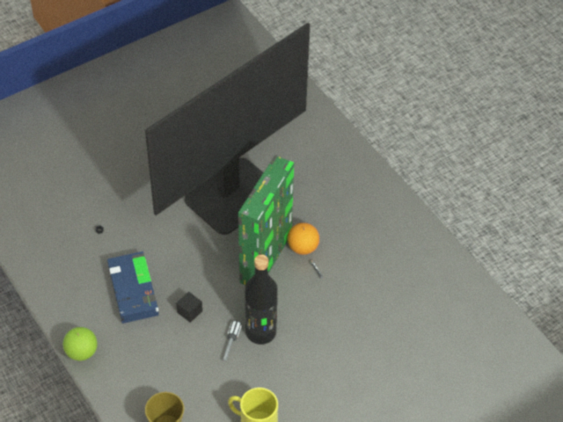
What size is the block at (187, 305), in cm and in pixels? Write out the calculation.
True size ≈ 5.8 cm
Edge pixels: (180, 298), (197, 315)
Size in the image = sqrt((197 - 180)^2 + (315 - 298)^2) = 24 px
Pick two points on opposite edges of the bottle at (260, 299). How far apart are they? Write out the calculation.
True size ≈ 7.1 cm
Edge pixels: (245, 299), (276, 299)
Size in the image = 276 - 245 = 31 px
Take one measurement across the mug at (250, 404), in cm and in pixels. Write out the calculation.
True size ≈ 11.3 cm
Edge pixels: (229, 404), (277, 404)
Size in the image = 277 - 229 = 48 px
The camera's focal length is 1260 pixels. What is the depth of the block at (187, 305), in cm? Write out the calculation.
Distance = focal length * true size / size in the image = 1260 * 5.8 / 24 = 304.5 cm
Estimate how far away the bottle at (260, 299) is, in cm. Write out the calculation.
Distance = focal length * true size / size in the image = 1260 * 7.1 / 31 = 288.6 cm
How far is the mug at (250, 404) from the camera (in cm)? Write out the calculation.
Distance = focal length * true size / size in the image = 1260 * 11.3 / 48 = 296.6 cm
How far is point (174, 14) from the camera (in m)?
3.676
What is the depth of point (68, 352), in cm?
296.9
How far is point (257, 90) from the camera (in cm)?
307.1
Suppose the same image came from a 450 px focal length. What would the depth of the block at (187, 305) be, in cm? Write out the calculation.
Distance = focal length * true size / size in the image = 450 * 5.8 / 24 = 108.8 cm
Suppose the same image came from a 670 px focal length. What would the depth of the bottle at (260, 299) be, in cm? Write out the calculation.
Distance = focal length * true size / size in the image = 670 * 7.1 / 31 = 153.5 cm
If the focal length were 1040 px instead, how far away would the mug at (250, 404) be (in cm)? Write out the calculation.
Distance = focal length * true size / size in the image = 1040 * 11.3 / 48 = 244.8 cm
